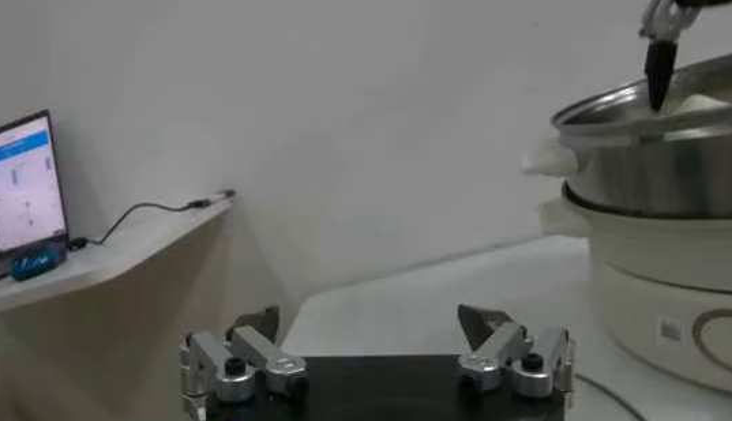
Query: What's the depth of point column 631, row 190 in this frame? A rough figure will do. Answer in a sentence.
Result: It's about 34 cm away.
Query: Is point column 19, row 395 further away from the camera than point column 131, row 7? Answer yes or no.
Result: Yes
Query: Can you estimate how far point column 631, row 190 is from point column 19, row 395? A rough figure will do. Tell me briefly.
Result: 121 cm or so.
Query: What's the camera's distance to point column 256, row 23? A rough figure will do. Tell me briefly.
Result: 70 cm.
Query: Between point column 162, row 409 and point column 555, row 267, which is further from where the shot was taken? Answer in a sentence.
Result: Point column 162, row 409 sits farther back.
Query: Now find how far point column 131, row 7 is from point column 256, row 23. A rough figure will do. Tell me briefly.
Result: Roughly 22 cm.
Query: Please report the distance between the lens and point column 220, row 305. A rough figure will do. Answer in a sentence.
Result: I'd estimate 84 cm.
